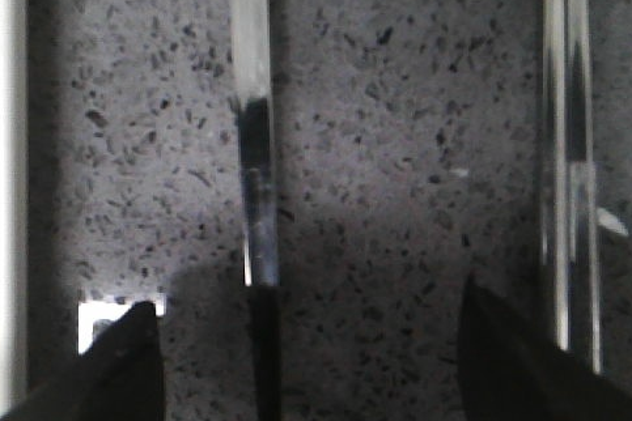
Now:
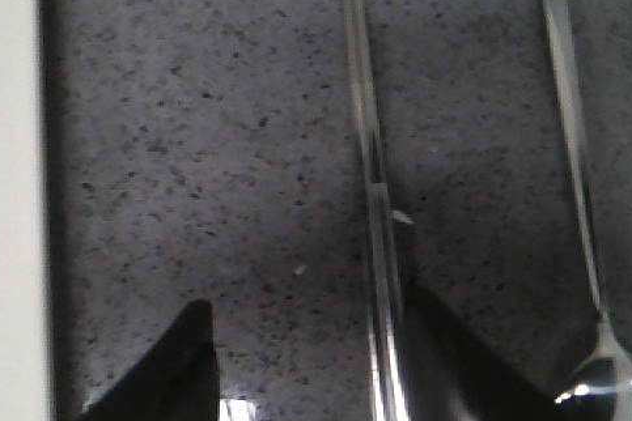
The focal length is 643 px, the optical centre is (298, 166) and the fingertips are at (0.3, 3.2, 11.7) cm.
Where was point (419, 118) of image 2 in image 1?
out of view
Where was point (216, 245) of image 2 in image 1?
[294, 233]
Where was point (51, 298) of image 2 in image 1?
[25, 271]
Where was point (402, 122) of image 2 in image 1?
[629, 57]
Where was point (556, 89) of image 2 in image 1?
out of view
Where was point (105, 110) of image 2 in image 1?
out of view
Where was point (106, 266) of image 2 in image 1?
[118, 246]
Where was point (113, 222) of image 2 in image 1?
[132, 179]
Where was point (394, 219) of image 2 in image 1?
[599, 225]
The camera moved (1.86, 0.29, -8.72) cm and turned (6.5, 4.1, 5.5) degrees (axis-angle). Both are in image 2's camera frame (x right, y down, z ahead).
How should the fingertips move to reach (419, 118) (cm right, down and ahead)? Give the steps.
Match in image 1: out of view, so can't triangulate
Depth: about 22.3 cm
Right of the camera = (x - centre x) * depth / focal length = (419 - 298) * 22.3 / 643 = 4.2 cm
Down from the camera = (y - centre y) * depth / focal length = (118 - 166) * 22.3 / 643 = -1.7 cm
From the fingertips = (right, down, depth) - fingertips = (4.2, -1.7, 22.3) - (0.3, 3.2, 11.7) = (3.9, -4.9, 10.6) cm
If I closed now, would that point be between the fingertips? no
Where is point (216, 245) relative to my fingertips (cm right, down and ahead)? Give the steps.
Match in image 1: (294, 233)
Lens distortion: small
Without the rotation = (294, 233) rotated by (-6.5, -4.1, -5.5) degrees = (258, 310)
Disparity in y = 310 - 245 = 65 px
Pixels from centre = 310 - 166 = 144 px
Depth = (focal length * move down - pixels from centre * move ahead) / disparity = (643 * 0.29 - 144 * (-8.72)) / 65 = (186.47 - (-1255.68)) / 65 = 1442.15 / 65 = 22.2 cm
Right of the camera = (x - centre x) * depth / focal length = (216 - 298) * 22.2 / 643 = -2.8 cm
Down from the camera = (y - centre y) * depth / focal length = (245 - 166) * 22.2 / 643 = 2.7 cm
From the fingertips = (right, down, depth) - fingertips = (-2.8, 2.7, 22.2) - (0.3, 3.2, 11.7) = (-3.1, -0.5, 10.5) cm
If I closed now, would that point be between the fingertips? no
